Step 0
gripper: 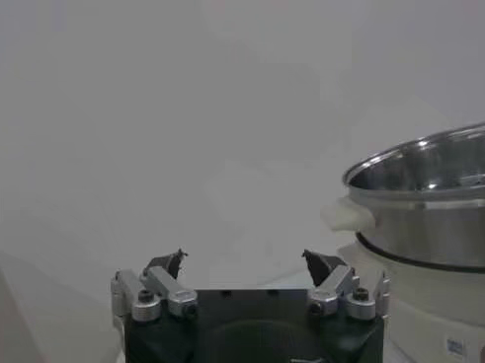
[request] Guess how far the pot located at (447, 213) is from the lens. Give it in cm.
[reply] 26.5 cm
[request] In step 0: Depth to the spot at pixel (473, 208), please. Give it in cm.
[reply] 25.2 cm
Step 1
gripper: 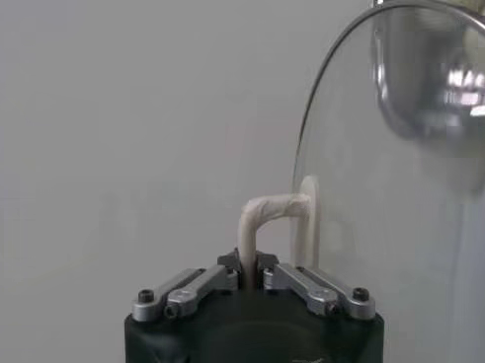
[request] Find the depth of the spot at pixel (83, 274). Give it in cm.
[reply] 54.6 cm
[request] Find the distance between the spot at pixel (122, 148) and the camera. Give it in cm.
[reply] 52.1 cm
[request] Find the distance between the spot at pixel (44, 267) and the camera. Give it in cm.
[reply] 54.2 cm
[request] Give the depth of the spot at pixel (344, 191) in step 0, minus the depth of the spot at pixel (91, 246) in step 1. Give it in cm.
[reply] 12.1 cm
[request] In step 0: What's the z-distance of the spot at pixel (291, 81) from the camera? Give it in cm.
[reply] 61.0 cm
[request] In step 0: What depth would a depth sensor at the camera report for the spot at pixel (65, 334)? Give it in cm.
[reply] 66.5 cm
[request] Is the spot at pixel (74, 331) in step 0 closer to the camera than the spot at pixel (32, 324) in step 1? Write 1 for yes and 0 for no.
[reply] 0
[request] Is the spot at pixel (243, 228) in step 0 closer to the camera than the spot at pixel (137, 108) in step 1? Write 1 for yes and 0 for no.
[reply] 0
